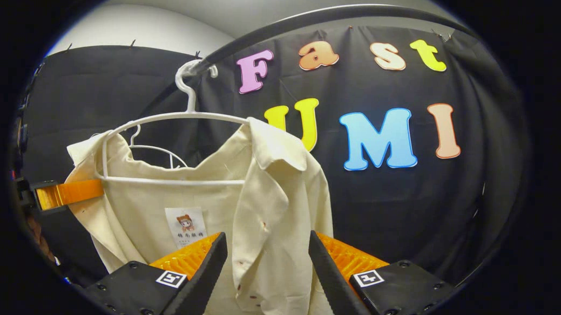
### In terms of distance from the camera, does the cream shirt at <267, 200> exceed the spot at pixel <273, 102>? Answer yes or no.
no

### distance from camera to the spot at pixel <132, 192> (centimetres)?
approximately 18.0 cm

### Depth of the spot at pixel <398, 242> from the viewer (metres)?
approximately 0.675 m

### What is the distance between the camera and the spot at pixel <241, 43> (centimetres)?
approximately 15.4 cm

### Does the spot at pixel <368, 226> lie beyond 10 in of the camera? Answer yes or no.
yes

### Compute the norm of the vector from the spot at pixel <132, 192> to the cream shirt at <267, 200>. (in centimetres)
approximately 20.4 cm

